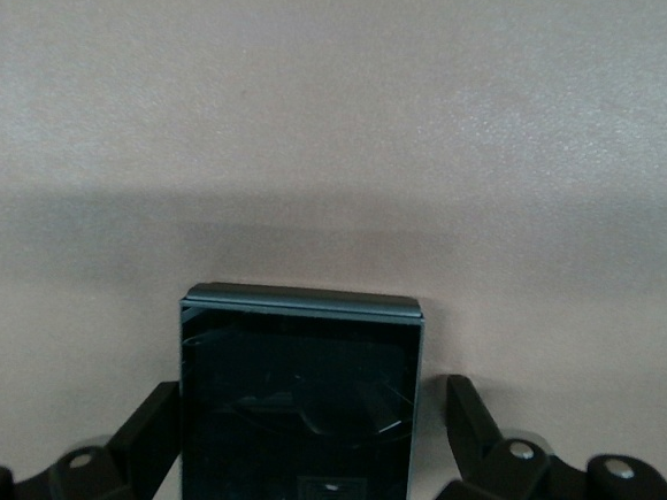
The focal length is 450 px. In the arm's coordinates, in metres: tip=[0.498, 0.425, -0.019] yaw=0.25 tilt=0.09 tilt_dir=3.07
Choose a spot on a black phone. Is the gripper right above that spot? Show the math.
Black phone: pixel (300, 385)
Where the gripper would land: (316, 387)
Gap right in the picture ≈ 0.000 m
Gap up in the picture ≈ 0.016 m
Picture right, in the arm's axes = (cos(yaw), sin(yaw)) = (cos(0.25), sin(0.25)) = (0.969, 0.247)
Picture up, in the arm's axes = (-sin(yaw), cos(yaw)) = (-0.247, 0.969)
Move = gap right * picture right + gap up * picture up = 0.000 * (0.969, 0.247) + 0.016 * (-0.247, 0.969) = (-0.004, 0.016) m
Target = tip + move = (0.498, 0.425) + (-0.004, 0.016) = (0.494, 0.441) m
Distance to move = sqrt((-0.004)^2 + 0.016^2) = 0.016 m
Lined up (within 0.02 m)? 0.016 < 0.02, so yes
